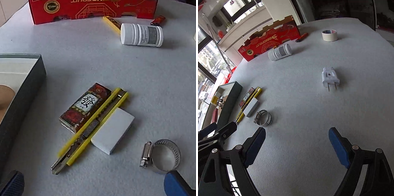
### In this picture, how far from the camera is the white block at (x=113, y=131)?
Somewhere near 165 mm.

### Camera-to-point at (x=84, y=72) range?
That's 236 mm.

### Report the depth value at the patterned packet at (x=85, y=108).
That's 184 mm.

### So how far away from us is the point at (x=126, y=43) in this picture?
I'd say 278 mm.

